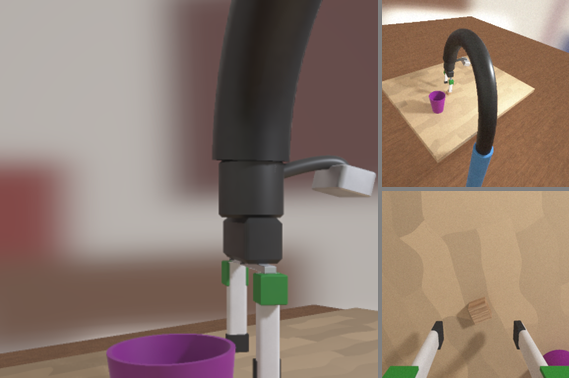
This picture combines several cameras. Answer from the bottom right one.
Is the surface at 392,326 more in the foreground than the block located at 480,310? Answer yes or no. no
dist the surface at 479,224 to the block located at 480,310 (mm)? Approximately 105 millimeters.
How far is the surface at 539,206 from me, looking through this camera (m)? The depth is 0.182 meters.
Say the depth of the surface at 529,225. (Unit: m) The depth is 0.187 meters.
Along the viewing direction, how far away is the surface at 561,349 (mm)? The surface at 561,349 sits about 230 millimeters away.
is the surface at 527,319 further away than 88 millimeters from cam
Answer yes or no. yes
